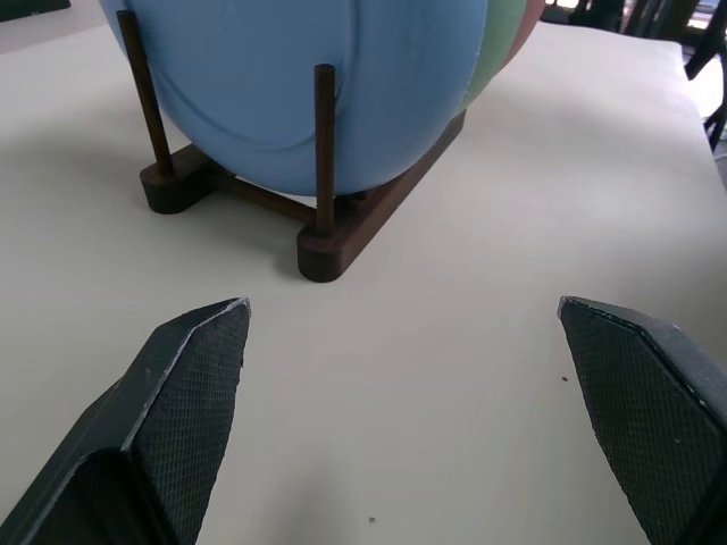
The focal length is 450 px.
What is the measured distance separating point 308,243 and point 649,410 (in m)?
0.17

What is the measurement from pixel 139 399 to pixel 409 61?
0.14 m

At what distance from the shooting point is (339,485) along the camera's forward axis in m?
0.15

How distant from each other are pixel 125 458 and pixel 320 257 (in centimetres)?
16.6

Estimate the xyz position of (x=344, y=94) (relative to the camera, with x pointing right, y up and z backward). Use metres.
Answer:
(-0.007, 0.070, -0.175)

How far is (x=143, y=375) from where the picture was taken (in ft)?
0.21

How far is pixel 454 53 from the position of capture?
163 millimetres

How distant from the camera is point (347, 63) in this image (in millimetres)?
166

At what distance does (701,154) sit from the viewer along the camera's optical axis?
364 millimetres

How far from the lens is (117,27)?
209 mm

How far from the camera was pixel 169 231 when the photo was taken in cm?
24.4

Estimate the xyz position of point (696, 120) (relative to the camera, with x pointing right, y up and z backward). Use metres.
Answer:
(0.314, 0.145, -0.417)

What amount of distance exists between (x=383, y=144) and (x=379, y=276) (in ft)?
0.23

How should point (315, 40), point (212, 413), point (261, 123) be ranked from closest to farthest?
point (212, 413) < point (315, 40) < point (261, 123)

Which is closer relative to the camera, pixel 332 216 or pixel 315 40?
pixel 315 40

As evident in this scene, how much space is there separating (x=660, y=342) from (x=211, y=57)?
7.89 inches

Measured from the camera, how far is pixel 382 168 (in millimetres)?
204

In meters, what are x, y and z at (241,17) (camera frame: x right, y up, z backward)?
(-0.048, 0.101, -0.175)

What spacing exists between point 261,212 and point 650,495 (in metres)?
0.23

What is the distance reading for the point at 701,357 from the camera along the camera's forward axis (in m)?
0.07

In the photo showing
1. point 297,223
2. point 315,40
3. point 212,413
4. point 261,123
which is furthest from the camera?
point 297,223

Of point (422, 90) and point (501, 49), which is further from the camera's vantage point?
point (501, 49)

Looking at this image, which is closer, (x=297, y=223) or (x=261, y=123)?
(x=261, y=123)
